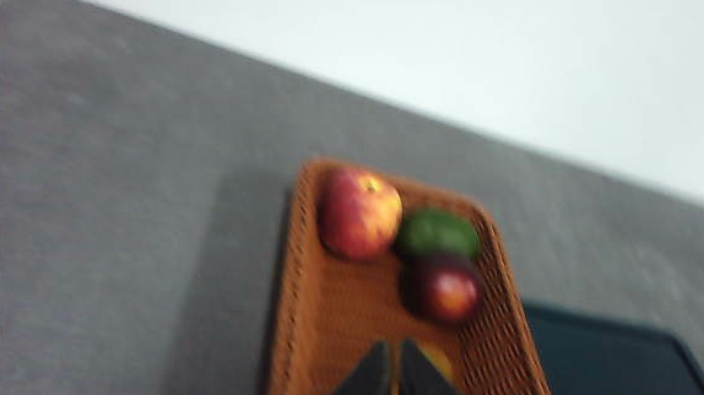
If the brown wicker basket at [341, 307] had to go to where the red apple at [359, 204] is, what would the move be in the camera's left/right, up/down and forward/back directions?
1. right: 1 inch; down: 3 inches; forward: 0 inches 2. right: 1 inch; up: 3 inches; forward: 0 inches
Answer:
2
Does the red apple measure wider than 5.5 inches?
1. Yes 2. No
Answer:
2
